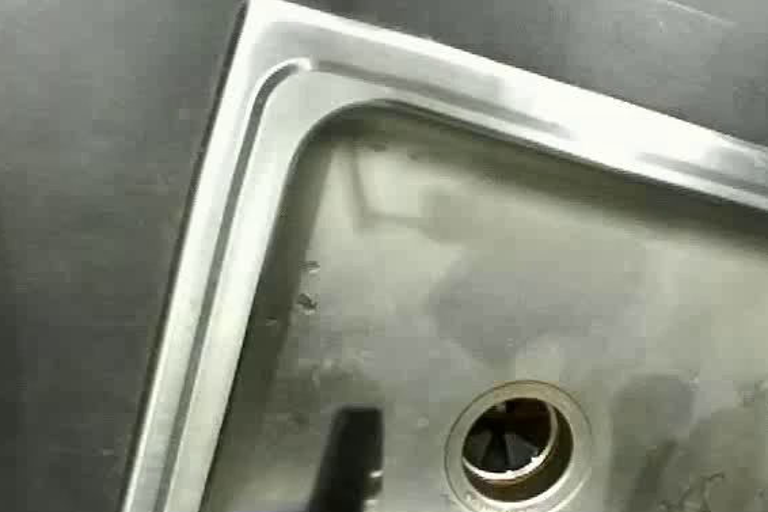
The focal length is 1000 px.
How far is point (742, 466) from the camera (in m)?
0.82
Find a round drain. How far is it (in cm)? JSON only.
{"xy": [517, 467], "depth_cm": 78.6}
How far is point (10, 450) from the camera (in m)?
0.53
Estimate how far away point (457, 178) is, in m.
0.66
